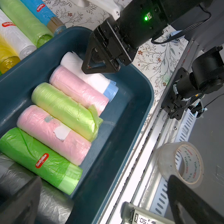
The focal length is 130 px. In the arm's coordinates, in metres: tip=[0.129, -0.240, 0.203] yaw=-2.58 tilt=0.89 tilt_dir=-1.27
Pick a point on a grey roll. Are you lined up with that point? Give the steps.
Grey roll: at (10, 177)
Going straight down, the gripper lands at: (77, 171)
Error right in the picture ≈ -0.103 m
Error up in the picture ≈ -0.005 m
Picture right, in the arm's axes = (cos(yaw), sin(yaw)) = (cos(-2.58), sin(-2.58)) = (-0.846, -0.533)
Picture up, in the arm's axes = (-sin(yaw), cos(yaw)) = (0.533, -0.846)
Move = error right * picture right + error up * picture up = -0.103 * (-0.846, -0.533) + (-0.005) * (0.533, -0.846) = (0.084, 0.059) m
Goal = tip + move = (0.129, -0.240) + (0.084, 0.059) = (0.213, -0.181) m
Length of the move = sqrt(0.084^2 + 0.059^2) = 0.103 m
Lined up (within 0.02 m)? 0.103 >= 0.02, so no
